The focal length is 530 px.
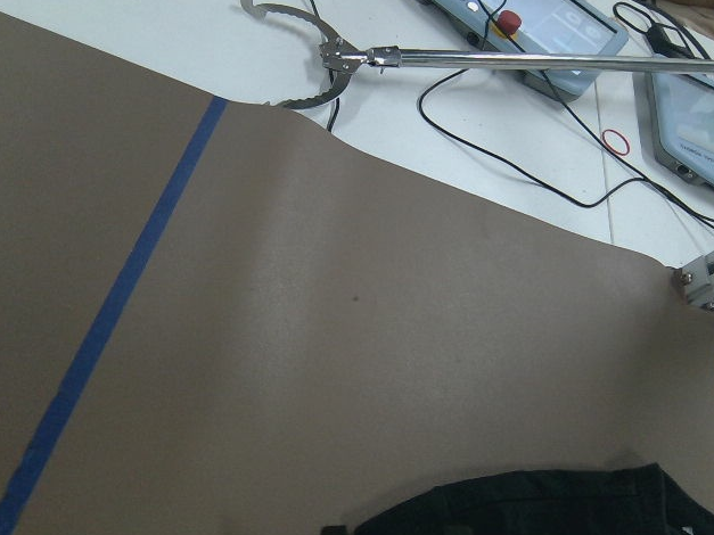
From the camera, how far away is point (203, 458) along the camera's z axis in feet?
0.80

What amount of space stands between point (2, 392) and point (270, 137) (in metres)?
0.21

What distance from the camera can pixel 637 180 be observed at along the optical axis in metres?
0.65

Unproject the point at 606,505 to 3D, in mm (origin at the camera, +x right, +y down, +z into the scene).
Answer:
(138, 132, 291)

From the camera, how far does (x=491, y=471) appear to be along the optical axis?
28.6 centimetres

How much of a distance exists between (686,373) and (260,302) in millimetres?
297

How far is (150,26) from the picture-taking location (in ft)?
1.70

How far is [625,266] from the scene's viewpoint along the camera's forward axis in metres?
0.40

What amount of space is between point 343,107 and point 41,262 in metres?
0.35

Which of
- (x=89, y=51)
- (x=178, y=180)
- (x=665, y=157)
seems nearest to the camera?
(x=178, y=180)

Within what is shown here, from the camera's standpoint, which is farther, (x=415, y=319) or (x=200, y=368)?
(x=415, y=319)

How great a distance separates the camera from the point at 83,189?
292mm

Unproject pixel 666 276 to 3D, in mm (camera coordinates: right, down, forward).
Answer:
(238, 7, 405)

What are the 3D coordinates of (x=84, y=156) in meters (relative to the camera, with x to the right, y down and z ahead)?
(-0.155, -0.063, 0.303)

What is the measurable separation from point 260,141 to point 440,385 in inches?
7.55

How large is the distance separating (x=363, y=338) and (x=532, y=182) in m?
0.37

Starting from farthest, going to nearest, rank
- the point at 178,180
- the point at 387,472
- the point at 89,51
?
the point at 89,51, the point at 178,180, the point at 387,472

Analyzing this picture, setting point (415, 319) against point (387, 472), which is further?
point (415, 319)

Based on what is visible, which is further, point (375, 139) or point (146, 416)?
point (375, 139)

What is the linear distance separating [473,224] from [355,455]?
183 mm

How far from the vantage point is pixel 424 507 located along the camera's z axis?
26.0 centimetres

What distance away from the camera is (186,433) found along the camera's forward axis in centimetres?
24.7

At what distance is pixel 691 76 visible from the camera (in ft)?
2.51
